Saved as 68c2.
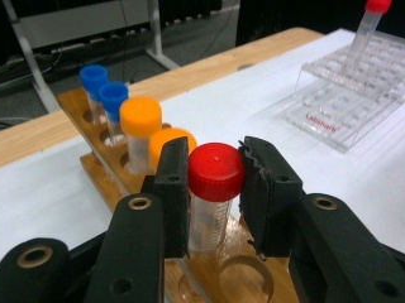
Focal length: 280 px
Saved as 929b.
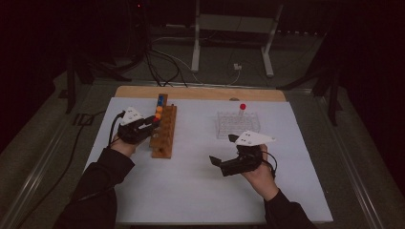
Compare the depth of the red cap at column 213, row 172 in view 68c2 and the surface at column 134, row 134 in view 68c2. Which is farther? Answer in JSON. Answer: {"value": "surface at column 134, row 134 in view 68c2"}
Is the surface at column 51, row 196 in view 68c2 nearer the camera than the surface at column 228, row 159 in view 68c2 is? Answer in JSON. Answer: {"value": false}
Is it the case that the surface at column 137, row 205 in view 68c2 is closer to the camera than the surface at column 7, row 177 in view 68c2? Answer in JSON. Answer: {"value": true}
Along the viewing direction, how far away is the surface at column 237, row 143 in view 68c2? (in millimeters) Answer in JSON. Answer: {"value_mm": 312}
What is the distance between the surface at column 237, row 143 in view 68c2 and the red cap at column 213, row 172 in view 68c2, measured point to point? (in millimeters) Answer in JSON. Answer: {"value_mm": 228}
